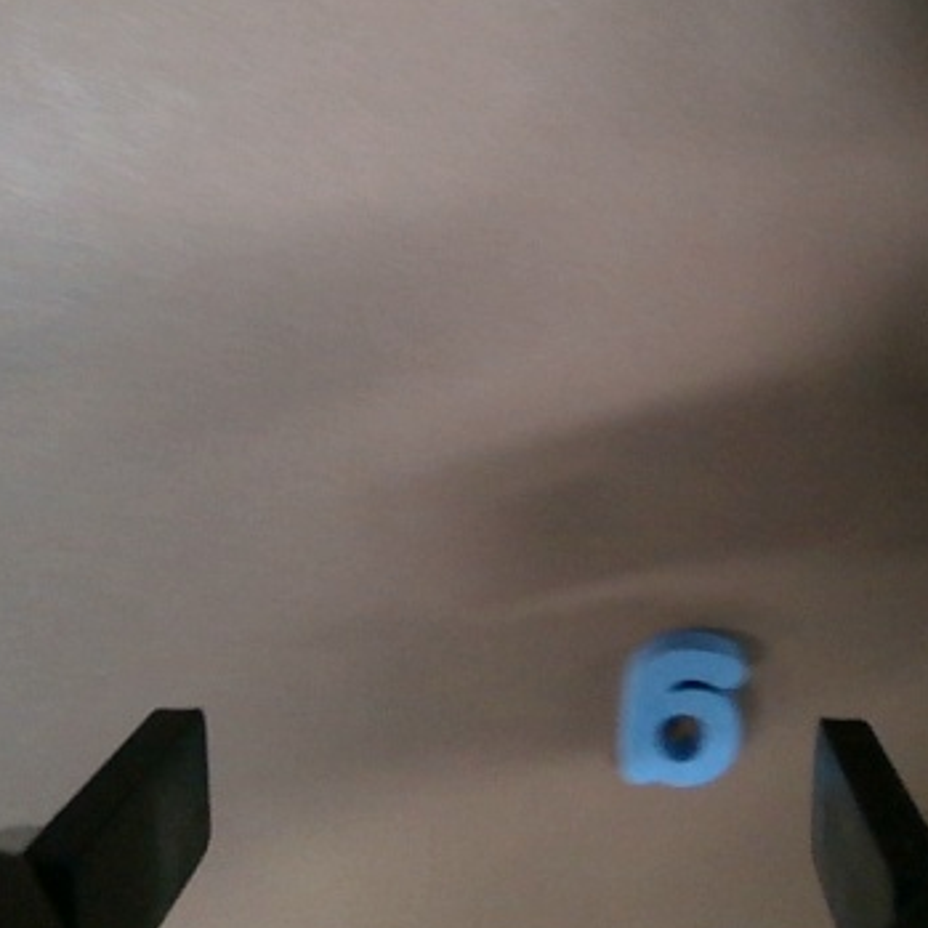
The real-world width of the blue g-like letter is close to 26 mm.
